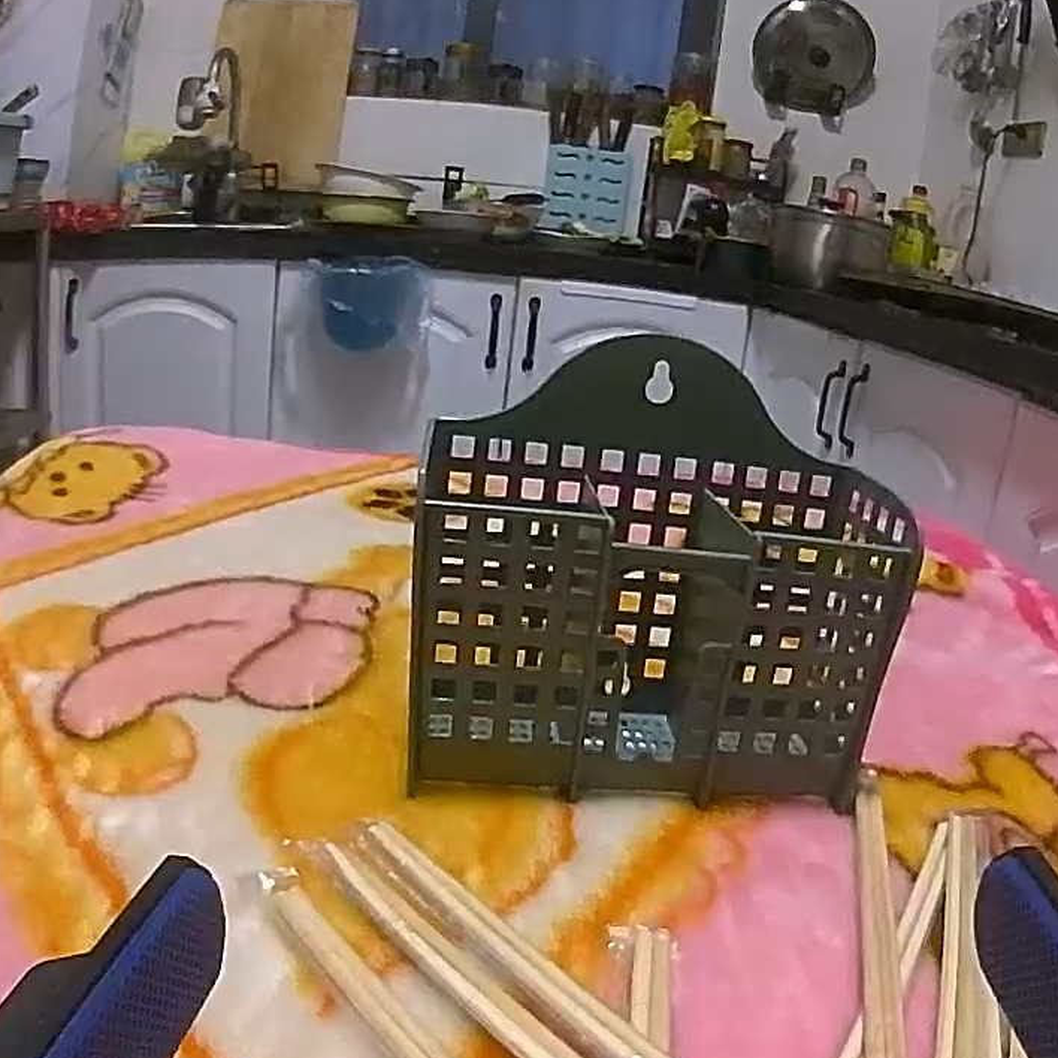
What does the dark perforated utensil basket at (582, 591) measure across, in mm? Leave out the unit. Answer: 176
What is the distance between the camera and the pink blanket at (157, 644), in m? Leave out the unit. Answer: 0.399
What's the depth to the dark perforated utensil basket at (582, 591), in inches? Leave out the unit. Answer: 12.1
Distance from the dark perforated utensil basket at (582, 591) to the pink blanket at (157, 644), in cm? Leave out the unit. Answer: 22.0
